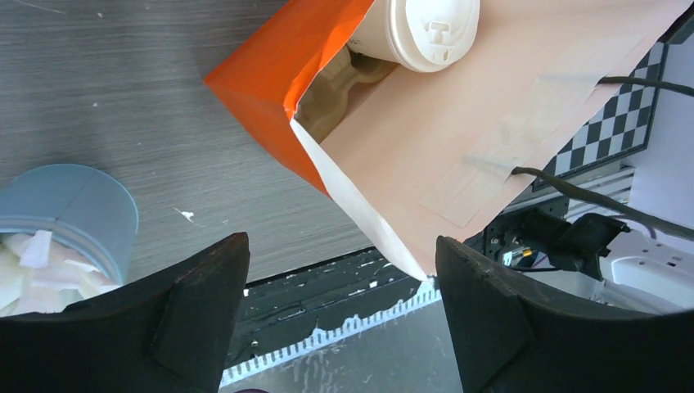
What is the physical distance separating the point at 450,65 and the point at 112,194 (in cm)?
32.0

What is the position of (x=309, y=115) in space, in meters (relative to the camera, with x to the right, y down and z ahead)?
(-0.038, -0.086, 0.362)

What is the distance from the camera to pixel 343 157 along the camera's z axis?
0.33 m

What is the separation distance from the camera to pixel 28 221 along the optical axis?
0.19 meters

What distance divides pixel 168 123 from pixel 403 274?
365 millimetres

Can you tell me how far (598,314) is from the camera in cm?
6.6

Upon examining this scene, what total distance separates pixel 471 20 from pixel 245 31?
8.12 inches

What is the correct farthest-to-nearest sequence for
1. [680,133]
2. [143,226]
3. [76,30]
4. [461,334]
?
[680,133]
[143,226]
[76,30]
[461,334]

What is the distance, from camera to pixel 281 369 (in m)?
0.47

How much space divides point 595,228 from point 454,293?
0.49m

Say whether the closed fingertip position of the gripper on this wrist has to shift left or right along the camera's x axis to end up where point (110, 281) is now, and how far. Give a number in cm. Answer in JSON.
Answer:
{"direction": "left", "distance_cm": 13.4}

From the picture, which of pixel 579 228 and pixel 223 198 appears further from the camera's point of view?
pixel 579 228

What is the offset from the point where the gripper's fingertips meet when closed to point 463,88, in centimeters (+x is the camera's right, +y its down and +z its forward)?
(9.8, -10.9, 13.9)

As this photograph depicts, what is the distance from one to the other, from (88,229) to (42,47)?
174 millimetres

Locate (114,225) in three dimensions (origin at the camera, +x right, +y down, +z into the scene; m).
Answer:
(-0.177, 0.020, 0.267)

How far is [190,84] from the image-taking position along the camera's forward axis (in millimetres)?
333

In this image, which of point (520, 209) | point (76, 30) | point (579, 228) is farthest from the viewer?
point (520, 209)

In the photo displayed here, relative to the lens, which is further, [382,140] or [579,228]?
[579,228]

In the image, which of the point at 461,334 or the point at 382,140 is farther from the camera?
the point at 382,140

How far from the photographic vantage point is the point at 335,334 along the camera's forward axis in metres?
0.50

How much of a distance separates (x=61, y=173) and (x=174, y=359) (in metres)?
0.28

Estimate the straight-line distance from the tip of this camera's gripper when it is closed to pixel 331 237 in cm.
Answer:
30.4

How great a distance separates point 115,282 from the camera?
21.1 cm

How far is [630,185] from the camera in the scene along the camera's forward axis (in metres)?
0.73

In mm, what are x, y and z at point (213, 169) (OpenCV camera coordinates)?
(-138, -31, 365)

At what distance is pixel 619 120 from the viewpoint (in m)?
0.61

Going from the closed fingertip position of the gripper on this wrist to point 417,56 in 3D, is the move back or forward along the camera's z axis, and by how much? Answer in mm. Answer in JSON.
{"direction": "forward", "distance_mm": 128}
